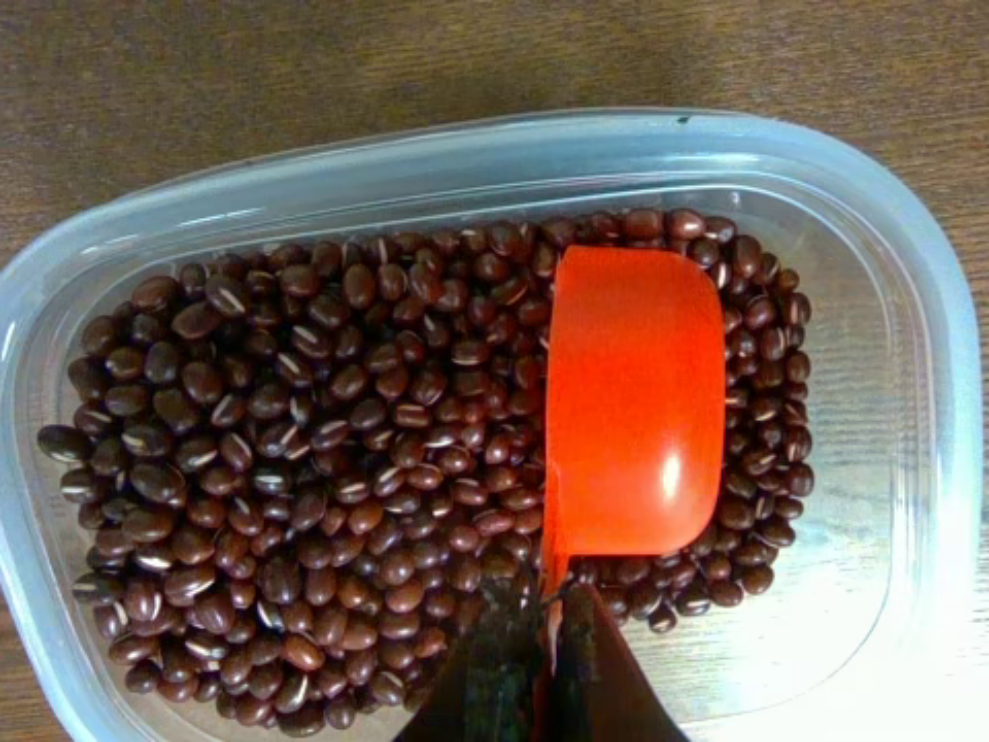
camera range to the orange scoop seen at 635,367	10.9 centimetres.
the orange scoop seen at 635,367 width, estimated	3.0 centimetres.
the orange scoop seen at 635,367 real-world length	5.4 centimetres.
